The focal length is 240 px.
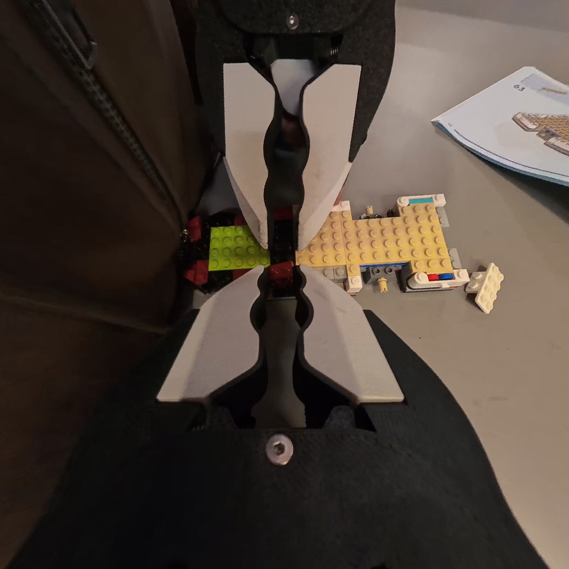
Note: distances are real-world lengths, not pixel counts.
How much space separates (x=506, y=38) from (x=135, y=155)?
1.301 ft

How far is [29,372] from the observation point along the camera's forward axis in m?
0.065

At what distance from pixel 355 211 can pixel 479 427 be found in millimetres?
161

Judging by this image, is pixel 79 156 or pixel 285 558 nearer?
pixel 285 558

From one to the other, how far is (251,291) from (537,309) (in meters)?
0.193

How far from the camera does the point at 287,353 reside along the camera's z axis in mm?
157

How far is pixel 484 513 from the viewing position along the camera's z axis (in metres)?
0.045

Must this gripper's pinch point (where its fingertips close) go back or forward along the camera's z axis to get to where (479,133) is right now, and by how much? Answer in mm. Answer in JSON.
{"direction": "forward", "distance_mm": 64}

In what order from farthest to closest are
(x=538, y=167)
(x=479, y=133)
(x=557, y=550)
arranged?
(x=479, y=133)
(x=538, y=167)
(x=557, y=550)

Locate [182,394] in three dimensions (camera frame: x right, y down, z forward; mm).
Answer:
(-27, 30, 65)

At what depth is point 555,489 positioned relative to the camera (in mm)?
128

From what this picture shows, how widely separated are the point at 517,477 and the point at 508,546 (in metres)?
0.140

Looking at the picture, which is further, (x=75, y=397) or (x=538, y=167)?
(x=538, y=167)

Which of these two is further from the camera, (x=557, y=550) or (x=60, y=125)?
(x=557, y=550)

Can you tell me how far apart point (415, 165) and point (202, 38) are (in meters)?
0.177

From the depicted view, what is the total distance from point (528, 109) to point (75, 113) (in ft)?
1.096

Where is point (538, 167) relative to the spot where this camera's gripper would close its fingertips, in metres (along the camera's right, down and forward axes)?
(0.192, -0.080, 0.036)

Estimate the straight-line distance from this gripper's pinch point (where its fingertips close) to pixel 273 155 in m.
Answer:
0.127

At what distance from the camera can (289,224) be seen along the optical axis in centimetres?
15.7

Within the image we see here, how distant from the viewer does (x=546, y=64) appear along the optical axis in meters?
0.239

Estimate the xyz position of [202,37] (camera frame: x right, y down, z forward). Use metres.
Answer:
(-0.039, -0.117, 0.113)

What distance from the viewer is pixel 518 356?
151mm

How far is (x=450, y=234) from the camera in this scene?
0.182 metres

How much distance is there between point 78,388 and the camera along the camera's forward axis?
78 millimetres

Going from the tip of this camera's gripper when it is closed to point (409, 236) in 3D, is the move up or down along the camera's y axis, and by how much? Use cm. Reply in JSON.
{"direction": "up", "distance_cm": 2.3}

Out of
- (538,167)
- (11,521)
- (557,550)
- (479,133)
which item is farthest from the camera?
(479,133)

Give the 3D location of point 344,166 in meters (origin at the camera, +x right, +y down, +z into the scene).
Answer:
(0.031, -0.061, 0.124)
